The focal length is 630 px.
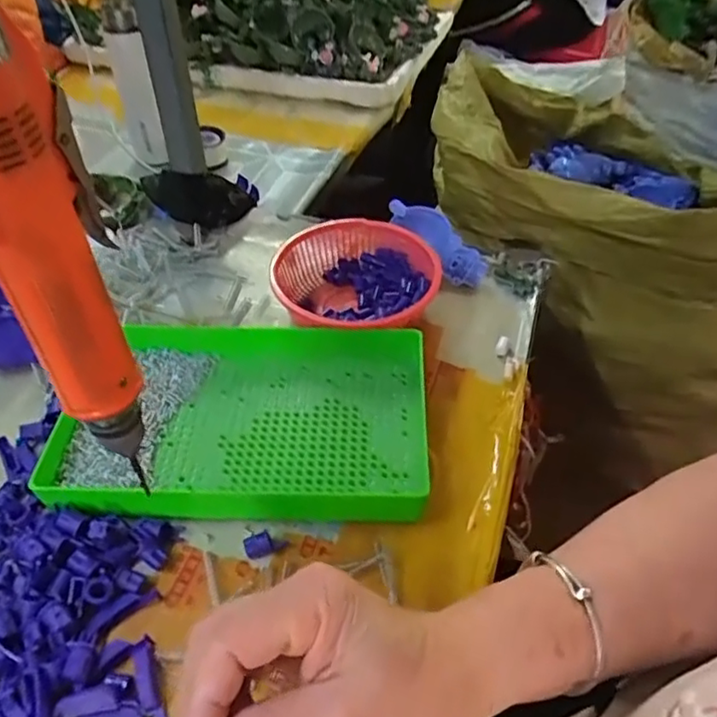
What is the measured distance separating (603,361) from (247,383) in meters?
0.355

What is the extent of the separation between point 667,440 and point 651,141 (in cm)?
39.3

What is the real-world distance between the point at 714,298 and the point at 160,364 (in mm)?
484

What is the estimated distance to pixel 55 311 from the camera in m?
0.229

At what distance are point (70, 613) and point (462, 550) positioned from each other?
0.226m

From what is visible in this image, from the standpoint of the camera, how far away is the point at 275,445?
435 millimetres

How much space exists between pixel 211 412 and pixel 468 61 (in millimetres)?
511

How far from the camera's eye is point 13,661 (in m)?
0.328

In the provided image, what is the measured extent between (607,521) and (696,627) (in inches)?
2.45

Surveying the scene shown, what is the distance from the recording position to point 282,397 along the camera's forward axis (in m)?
0.462

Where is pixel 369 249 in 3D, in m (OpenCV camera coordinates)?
(0.010, -0.098, 0.570)

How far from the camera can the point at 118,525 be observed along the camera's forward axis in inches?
15.36

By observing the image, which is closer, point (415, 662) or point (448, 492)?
point (415, 662)

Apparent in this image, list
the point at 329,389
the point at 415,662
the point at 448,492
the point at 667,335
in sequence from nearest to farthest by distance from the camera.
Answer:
the point at 415,662
the point at 448,492
the point at 329,389
the point at 667,335

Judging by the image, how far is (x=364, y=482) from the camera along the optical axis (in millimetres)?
413

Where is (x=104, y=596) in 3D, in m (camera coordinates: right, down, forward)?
(-0.143, 0.134, 0.358)

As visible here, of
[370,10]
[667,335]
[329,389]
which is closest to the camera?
[329,389]

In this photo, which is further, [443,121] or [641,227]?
[443,121]

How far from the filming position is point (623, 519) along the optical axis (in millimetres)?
338

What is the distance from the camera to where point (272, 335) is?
48.3 centimetres

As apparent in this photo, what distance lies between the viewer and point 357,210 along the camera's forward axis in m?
1.763

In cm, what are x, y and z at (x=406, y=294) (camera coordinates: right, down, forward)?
(3.9, -5.2, 51.7)

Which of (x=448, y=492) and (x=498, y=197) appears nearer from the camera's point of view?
(x=448, y=492)
